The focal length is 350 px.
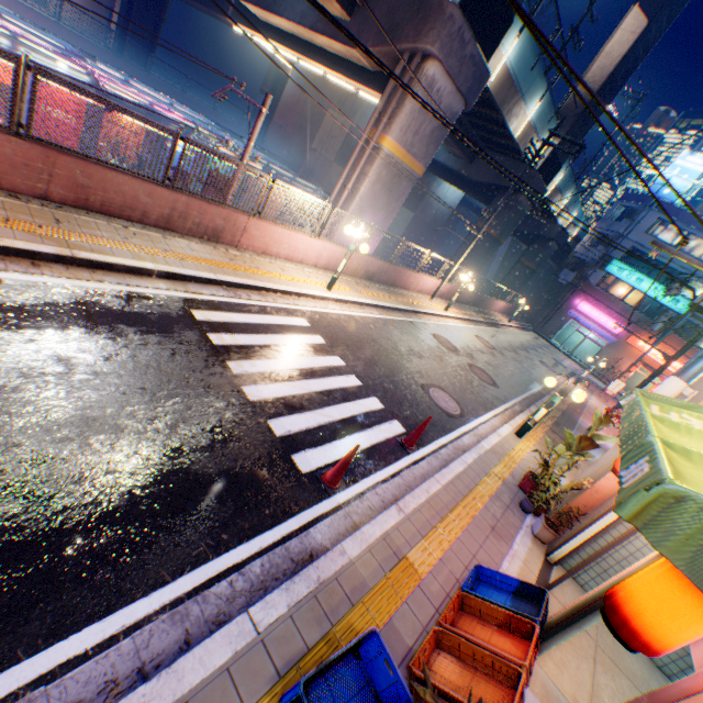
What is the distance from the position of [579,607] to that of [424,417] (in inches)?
191

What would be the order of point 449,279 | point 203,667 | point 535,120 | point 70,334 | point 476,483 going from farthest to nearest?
1. point 449,279
2. point 535,120
3. point 476,483
4. point 70,334
5. point 203,667

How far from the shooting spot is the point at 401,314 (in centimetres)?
1510

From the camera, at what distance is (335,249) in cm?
1305

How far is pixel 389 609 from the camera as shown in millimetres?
4020

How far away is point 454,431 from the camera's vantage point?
898cm

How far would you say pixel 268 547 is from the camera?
4.07 m

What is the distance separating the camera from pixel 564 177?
2739 cm

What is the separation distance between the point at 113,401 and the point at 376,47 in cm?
1501

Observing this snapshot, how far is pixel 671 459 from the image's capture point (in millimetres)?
2545

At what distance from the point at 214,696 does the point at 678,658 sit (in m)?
7.10

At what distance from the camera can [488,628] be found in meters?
4.17

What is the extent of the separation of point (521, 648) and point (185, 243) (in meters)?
9.86

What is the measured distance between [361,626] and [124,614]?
226 cm

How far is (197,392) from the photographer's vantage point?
5375 millimetres

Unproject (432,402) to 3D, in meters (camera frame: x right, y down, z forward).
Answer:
(2.22, 1.40, 9.66)

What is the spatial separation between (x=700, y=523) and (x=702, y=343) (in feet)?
94.5

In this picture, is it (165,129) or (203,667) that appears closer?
(203,667)

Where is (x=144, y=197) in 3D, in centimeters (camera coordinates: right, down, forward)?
(-467, -348, 792)

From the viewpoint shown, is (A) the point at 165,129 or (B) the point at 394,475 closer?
(B) the point at 394,475

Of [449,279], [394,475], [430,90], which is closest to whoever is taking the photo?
[394,475]

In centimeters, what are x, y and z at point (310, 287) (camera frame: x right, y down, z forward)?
(-131, -204, 1116)

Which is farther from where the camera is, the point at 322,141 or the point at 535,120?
the point at 322,141
